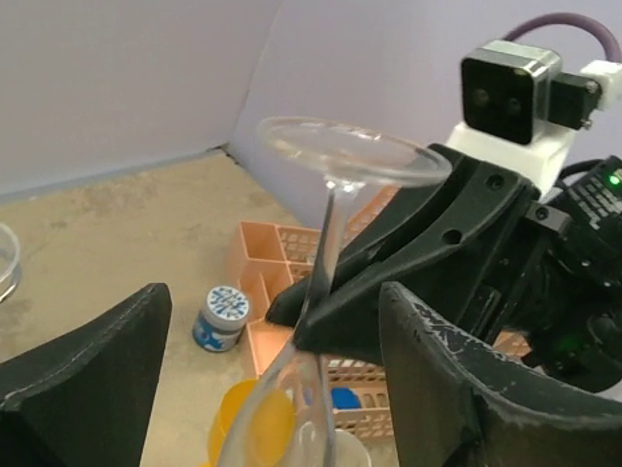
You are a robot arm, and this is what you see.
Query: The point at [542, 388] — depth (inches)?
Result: Roughly 3.0 in from the viewpoint.
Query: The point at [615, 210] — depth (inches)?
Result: Roughly 10.8 in from the viewpoint.
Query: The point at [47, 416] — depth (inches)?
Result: Roughly 3.0 in from the viewpoint.
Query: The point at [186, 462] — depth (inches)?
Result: Roughly 23.6 in from the viewpoint.
